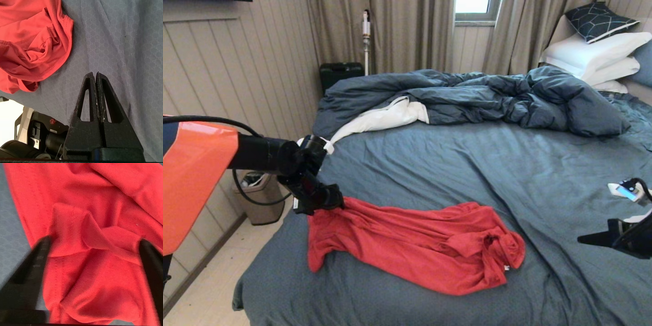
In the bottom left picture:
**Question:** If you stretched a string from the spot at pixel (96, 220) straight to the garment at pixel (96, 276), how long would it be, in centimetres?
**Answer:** Straight line: 5.6 centimetres.

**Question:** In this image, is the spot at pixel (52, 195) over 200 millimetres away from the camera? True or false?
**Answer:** False.

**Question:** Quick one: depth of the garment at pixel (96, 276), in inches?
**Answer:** I'd estimate 6.0 inches.

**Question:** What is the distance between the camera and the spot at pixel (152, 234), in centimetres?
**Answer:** That's 15.9 centimetres.

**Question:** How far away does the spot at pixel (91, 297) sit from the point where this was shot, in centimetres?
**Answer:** I'd estimate 15.6 centimetres.

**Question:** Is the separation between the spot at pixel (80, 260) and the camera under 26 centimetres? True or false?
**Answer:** True.

